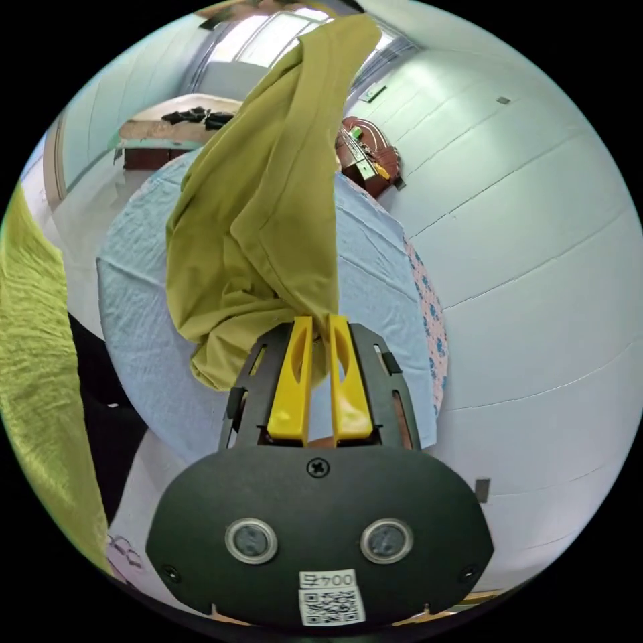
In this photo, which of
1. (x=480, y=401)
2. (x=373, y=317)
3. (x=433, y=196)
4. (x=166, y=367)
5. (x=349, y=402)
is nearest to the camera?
(x=349, y=402)

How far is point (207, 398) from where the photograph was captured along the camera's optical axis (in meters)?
0.261

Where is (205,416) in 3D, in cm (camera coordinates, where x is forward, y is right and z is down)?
(25.0, -19.0, 14.6)

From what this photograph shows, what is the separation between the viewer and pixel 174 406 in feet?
0.736

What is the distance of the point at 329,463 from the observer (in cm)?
4.6

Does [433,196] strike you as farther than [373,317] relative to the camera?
Yes

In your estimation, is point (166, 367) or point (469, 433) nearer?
point (166, 367)

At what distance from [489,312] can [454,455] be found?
85.4 centimetres

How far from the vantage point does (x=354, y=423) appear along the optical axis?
6.3 cm

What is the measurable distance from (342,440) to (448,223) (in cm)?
139.5

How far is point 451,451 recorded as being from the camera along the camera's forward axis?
81.9 centimetres

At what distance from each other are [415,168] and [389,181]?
10.15 inches

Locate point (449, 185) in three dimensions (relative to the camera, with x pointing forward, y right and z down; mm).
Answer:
(898, 881, -988)

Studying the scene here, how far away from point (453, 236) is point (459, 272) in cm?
24.6

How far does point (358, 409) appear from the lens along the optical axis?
0.221 feet

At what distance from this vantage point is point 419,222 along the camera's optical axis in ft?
3.658

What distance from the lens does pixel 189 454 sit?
212 millimetres

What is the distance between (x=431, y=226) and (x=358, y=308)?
1.034 metres

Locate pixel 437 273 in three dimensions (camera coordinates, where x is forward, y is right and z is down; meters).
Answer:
(1.027, 0.721, -0.338)

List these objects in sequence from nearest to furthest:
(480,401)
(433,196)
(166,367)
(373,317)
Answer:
1. (166,367)
2. (373,317)
3. (480,401)
4. (433,196)

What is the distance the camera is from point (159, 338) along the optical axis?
0.784ft

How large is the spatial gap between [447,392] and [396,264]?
78.6 centimetres

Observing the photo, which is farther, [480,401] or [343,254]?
[480,401]
